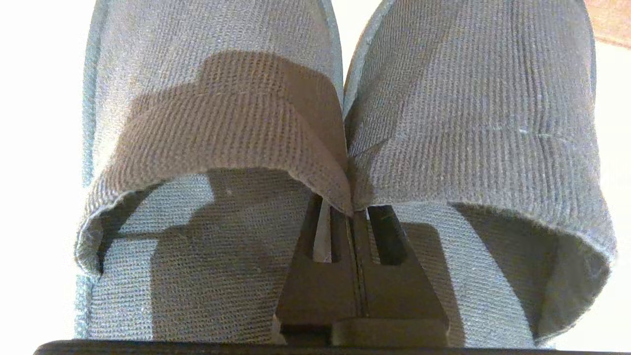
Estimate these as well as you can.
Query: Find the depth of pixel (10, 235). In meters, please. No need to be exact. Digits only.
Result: 0.15
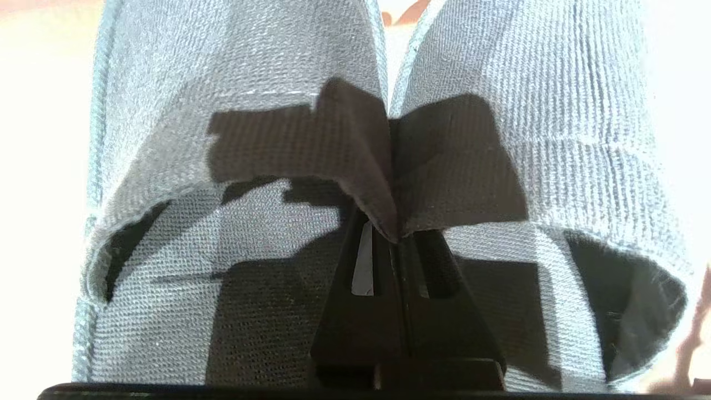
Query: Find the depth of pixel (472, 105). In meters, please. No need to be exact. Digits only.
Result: 0.13
